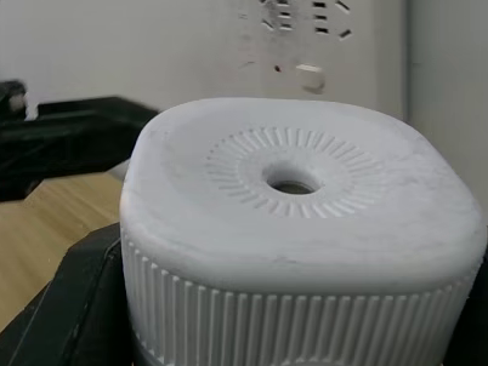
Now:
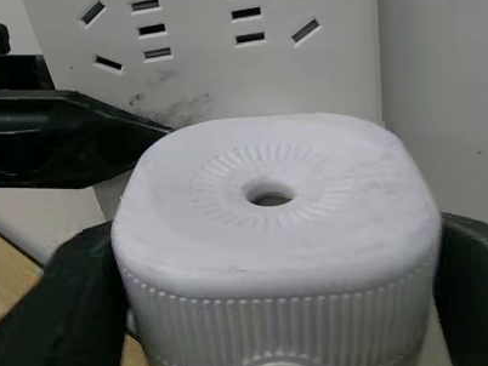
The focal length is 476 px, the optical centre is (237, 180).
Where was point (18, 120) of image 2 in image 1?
moved
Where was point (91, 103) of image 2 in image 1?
moved
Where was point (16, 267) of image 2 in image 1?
hidden
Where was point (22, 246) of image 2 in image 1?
hidden
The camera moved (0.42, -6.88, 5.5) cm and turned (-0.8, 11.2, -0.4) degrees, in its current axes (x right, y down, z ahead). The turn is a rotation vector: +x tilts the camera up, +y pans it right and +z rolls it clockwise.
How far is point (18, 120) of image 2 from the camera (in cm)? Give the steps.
Match in image 1: it moved, so can't triangulate
Estimated depth ≈ 12.1 cm
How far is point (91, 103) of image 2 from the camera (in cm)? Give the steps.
Match in image 1: it moved, so can't triangulate
Estimated depth ≈ 12.2 cm
